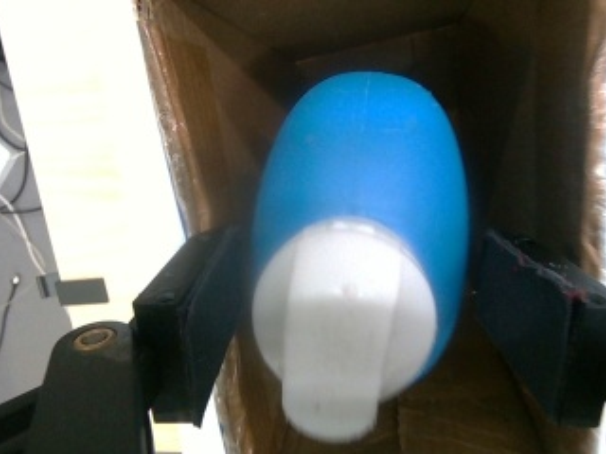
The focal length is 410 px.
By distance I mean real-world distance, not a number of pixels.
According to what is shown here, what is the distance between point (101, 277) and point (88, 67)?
16.5cm

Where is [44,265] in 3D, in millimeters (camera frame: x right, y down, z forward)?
(-702, 106, 1139)

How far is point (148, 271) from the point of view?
339 mm

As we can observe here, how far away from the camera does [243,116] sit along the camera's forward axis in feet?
0.523

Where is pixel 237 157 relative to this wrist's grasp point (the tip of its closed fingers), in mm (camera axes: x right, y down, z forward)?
(-36, -32, 30)

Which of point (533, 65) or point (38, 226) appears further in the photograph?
point (38, 226)

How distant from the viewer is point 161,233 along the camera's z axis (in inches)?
12.35

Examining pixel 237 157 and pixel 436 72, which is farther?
pixel 436 72

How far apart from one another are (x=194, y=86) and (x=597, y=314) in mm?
114

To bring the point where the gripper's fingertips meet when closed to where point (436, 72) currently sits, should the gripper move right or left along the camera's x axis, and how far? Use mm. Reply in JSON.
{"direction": "right", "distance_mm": 68}

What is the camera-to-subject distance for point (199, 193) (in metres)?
0.098

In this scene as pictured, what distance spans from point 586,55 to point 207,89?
0.103 metres

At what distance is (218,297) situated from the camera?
8.4 cm

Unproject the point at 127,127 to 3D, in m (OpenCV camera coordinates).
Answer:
(-0.123, -0.070, 0.293)

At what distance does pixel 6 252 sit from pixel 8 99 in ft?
1.346

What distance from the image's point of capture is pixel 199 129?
123 mm

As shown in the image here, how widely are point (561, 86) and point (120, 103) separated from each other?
274mm

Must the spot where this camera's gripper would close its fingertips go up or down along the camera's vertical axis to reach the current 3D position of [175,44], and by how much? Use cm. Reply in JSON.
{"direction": "up", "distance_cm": 5.8}

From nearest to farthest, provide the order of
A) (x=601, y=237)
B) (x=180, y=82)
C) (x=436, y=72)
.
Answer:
1. (x=601, y=237)
2. (x=180, y=82)
3. (x=436, y=72)

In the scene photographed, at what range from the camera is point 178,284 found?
7.5cm

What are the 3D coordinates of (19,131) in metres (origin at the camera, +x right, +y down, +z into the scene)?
(-0.716, -0.242, 1.061)

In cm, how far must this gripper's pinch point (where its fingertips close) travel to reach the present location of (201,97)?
6.6

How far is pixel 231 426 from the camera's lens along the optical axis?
10.8 cm

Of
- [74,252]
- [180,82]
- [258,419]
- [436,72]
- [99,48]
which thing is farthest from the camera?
[74,252]

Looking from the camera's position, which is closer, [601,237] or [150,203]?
[601,237]

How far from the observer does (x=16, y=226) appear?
112.7cm

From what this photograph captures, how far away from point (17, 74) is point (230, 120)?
10.31 inches
